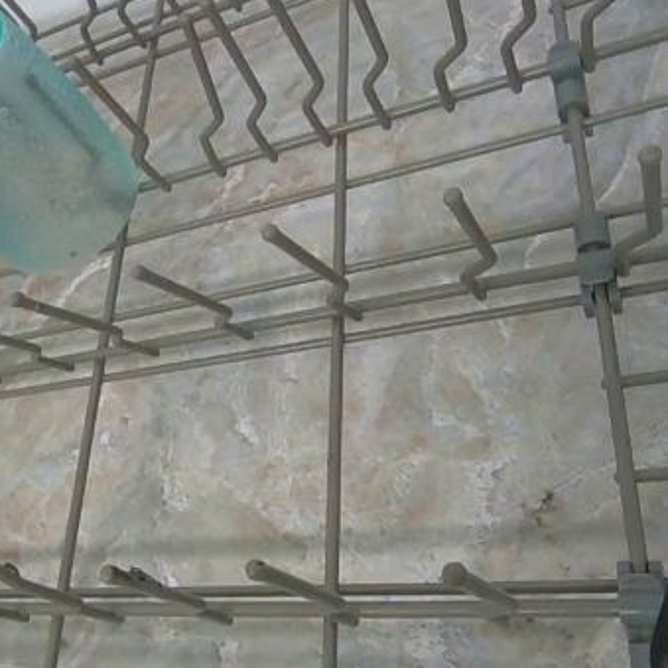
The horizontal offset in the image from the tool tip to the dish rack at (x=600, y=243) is 4.3 inches to the right.
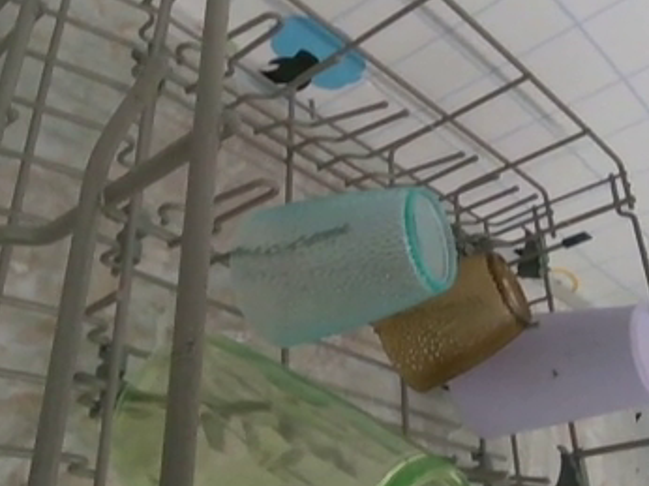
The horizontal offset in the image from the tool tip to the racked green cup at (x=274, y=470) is 0.6 inches to the left.
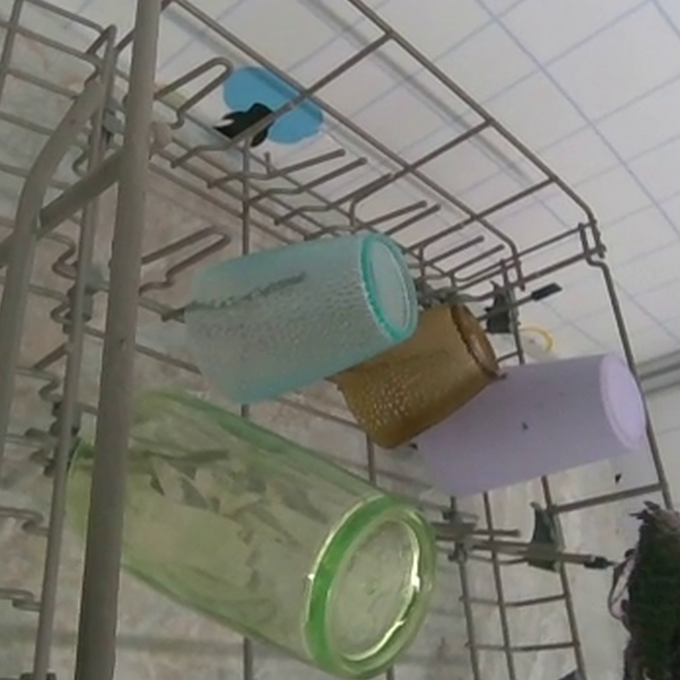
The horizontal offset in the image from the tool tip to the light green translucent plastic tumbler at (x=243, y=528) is 0.6 inches to the left.
